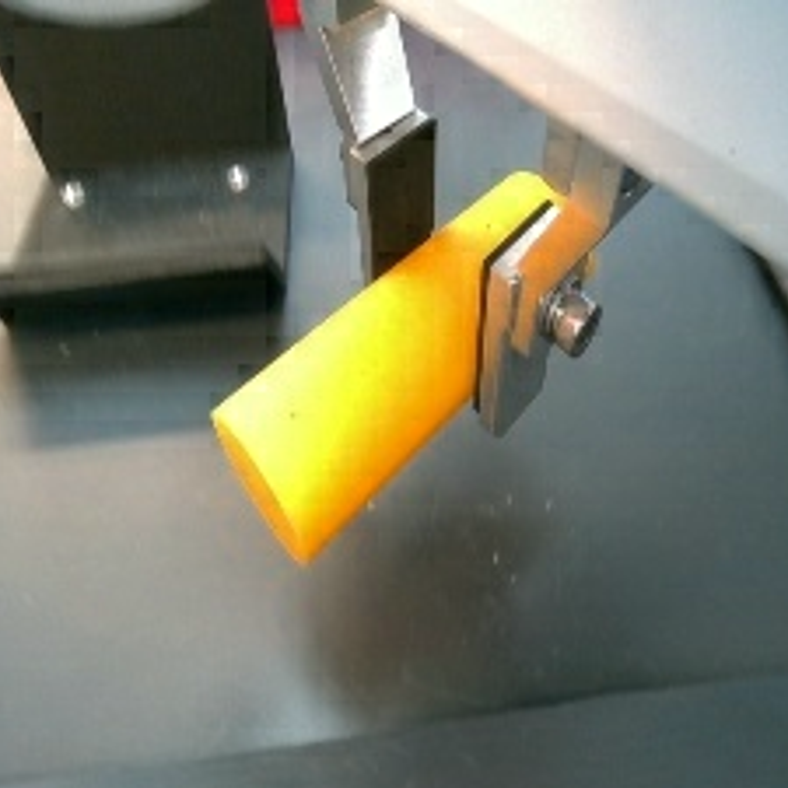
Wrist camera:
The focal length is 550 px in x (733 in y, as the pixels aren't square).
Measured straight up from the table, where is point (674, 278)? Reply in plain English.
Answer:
Its height is 0 cm.
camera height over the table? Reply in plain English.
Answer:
The camera is at 16 cm.
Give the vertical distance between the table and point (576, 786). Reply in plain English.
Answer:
It's 3 cm up.
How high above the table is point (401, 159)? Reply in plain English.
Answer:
Its height is 8 cm.
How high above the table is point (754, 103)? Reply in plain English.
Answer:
Its height is 13 cm.
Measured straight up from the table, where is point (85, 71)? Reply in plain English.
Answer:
Its height is 4 cm.
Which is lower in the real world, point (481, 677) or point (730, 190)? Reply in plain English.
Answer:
It's point (481, 677).
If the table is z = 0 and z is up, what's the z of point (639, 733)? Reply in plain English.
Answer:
It's 2 cm up.
